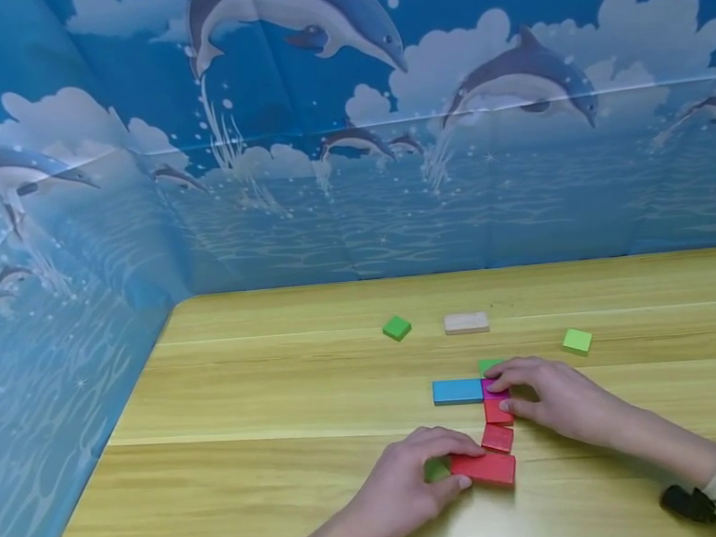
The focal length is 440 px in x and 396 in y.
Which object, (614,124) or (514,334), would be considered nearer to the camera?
(614,124)

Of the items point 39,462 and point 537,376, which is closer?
point 537,376

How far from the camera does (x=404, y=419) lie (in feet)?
1.684

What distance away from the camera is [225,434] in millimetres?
559

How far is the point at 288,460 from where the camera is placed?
1.709ft

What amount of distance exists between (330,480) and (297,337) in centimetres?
23.2

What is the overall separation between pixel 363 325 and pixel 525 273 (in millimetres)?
261

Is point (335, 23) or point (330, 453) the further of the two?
point (330, 453)

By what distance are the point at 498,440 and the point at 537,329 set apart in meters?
0.176

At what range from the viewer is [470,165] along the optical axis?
491 mm

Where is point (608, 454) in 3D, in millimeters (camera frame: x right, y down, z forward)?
(266, 220, 441)

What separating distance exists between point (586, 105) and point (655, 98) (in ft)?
0.224

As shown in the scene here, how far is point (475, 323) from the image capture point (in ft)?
1.931

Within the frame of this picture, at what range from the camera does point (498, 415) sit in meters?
0.487

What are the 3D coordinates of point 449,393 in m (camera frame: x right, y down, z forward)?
(0.111, 0.168, 0.519)

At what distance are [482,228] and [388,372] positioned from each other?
0.252 metres

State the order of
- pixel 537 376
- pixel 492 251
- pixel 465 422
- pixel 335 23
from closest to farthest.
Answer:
pixel 335 23 → pixel 537 376 → pixel 465 422 → pixel 492 251

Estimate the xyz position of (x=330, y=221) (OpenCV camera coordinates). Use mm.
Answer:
(-36, -68, 586)

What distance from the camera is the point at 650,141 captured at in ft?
1.482

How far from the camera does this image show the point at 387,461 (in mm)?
394

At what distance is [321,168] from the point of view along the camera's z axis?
1.675 ft

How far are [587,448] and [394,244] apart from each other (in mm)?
361

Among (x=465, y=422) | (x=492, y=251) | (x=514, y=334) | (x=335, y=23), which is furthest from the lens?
(x=492, y=251)
